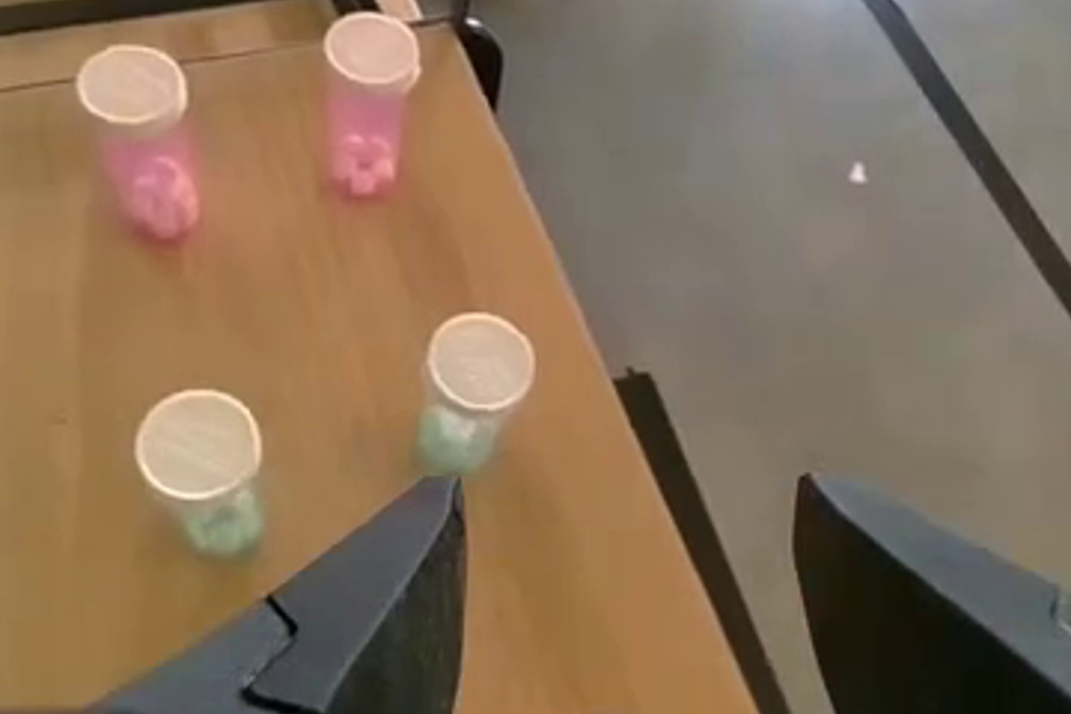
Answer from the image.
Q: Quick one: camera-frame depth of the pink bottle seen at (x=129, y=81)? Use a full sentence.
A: The distance between the lens and the pink bottle seen at (x=129, y=81) is 250 mm.
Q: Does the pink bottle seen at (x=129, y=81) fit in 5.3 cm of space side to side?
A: yes
